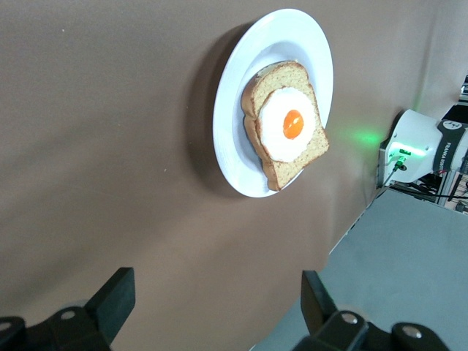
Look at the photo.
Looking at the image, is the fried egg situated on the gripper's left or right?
right
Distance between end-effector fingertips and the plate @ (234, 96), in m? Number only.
0.187
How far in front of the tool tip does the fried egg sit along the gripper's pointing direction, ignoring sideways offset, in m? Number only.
0.182
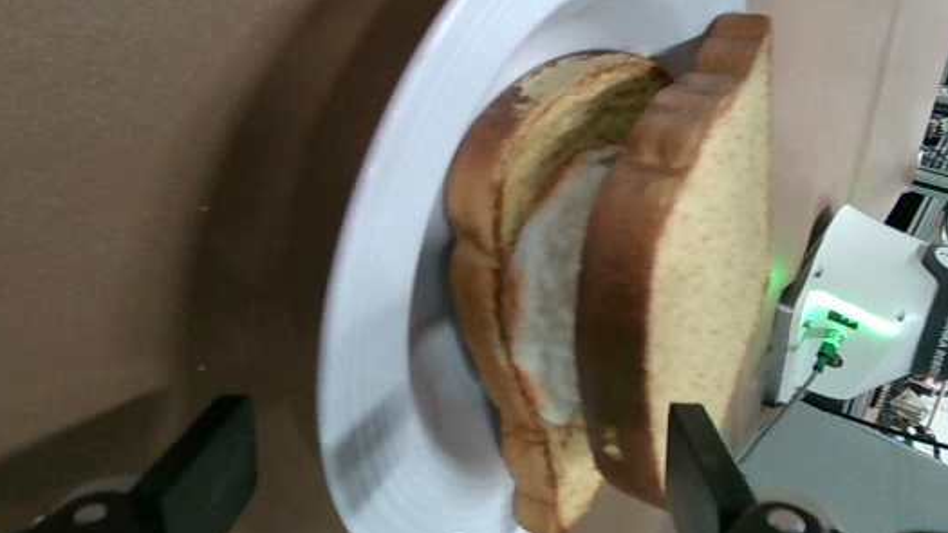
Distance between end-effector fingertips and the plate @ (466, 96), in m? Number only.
0.080
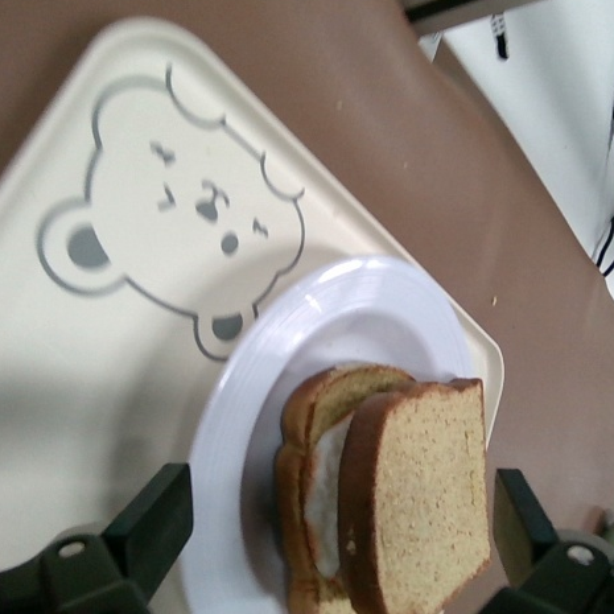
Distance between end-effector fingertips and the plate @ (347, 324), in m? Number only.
0.136
